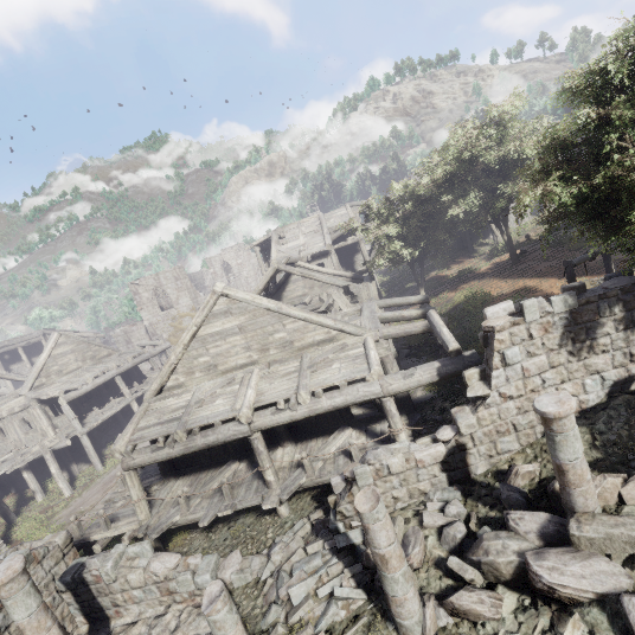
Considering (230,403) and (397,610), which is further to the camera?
(230,403)

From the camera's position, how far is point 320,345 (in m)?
13.3

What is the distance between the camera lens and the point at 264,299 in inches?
520

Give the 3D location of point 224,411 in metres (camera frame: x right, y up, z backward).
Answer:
(-2.91, -2.98, -12.01)

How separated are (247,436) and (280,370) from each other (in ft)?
8.44

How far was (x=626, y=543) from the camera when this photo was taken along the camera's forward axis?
5.55 m

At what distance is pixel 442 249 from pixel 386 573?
21605 mm

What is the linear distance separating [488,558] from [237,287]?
60420 millimetres

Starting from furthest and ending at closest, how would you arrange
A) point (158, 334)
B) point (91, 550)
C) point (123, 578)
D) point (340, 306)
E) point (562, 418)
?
point (158, 334) > point (340, 306) > point (91, 550) > point (123, 578) > point (562, 418)

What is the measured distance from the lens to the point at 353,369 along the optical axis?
38.4 ft

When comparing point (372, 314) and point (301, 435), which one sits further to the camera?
point (372, 314)

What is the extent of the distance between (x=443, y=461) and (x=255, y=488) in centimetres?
622

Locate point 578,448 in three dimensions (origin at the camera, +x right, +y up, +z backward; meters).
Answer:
(4.25, -2.13, -5.99)

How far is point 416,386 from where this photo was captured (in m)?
10.8

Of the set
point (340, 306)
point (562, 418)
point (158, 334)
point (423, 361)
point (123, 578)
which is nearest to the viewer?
point (562, 418)

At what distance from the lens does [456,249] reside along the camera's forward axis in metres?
35.3

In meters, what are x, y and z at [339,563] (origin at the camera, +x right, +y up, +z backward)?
(0.51, -5.54, -8.45)

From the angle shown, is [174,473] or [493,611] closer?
[493,611]

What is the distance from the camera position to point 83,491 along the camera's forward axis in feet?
70.5

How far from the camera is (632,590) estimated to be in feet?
17.1

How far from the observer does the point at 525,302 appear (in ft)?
27.0

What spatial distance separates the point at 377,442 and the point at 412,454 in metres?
3.38

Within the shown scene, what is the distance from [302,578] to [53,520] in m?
16.8
